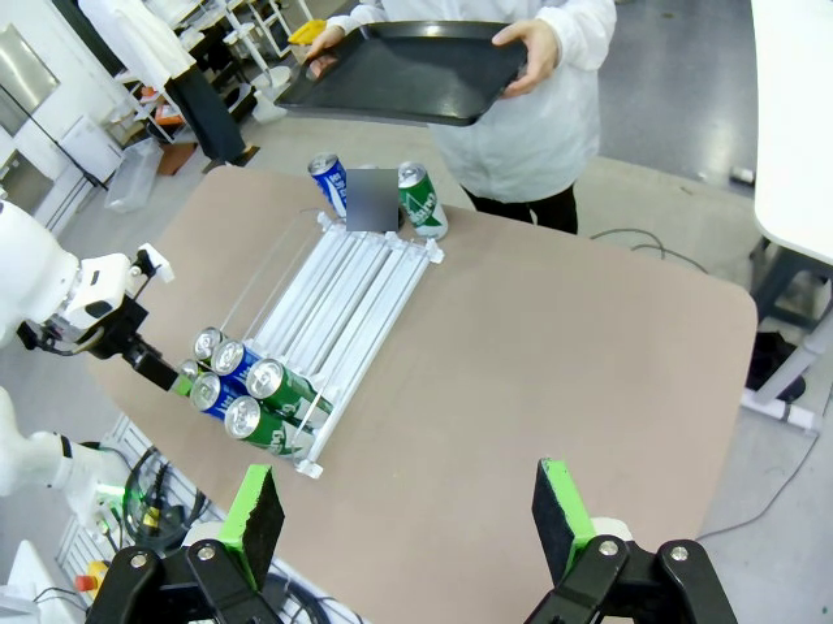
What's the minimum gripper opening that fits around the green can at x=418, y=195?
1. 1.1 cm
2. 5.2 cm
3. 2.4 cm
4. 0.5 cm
2
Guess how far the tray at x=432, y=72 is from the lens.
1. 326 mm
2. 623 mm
2
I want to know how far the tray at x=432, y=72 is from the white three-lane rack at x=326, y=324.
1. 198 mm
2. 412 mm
2
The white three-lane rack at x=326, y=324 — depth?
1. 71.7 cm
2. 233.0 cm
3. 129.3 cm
1
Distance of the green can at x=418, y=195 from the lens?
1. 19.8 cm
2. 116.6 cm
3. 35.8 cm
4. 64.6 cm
4
